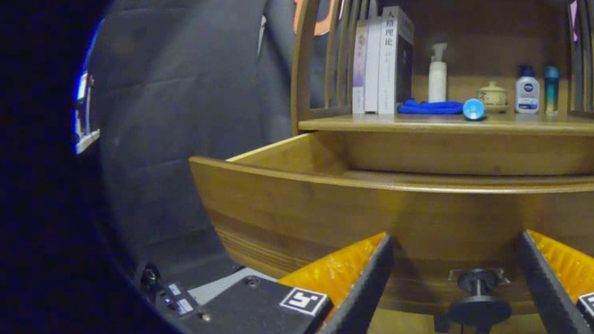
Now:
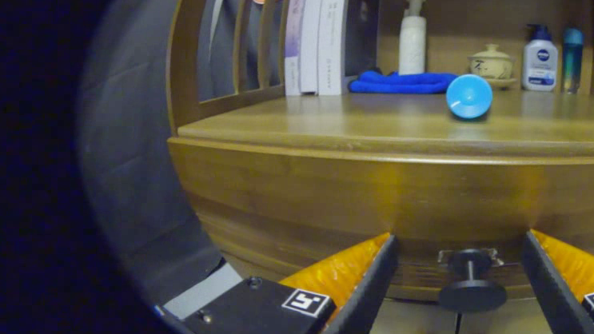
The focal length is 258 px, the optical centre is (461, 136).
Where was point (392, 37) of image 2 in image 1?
[422, 76]
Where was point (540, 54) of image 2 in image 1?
[526, 87]
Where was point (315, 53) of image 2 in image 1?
[376, 85]
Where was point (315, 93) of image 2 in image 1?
[375, 112]
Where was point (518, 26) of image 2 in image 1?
[511, 67]
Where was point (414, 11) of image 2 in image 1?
[438, 57]
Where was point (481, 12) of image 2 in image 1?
[485, 57]
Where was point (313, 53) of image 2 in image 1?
[375, 85]
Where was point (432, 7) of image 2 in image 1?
[450, 54]
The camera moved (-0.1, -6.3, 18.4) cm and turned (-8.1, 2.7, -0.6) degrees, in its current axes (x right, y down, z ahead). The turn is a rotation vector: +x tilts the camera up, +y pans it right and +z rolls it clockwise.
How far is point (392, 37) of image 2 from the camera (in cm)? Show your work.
Same point in image 1: (422, 76)
Lens distortion: too large to triangulate
Depth ≈ 43.1 cm
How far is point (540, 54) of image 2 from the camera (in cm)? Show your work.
Same point in image 1: (526, 87)
Lens distortion: too large to triangulate
Depth ≈ 40.9 cm
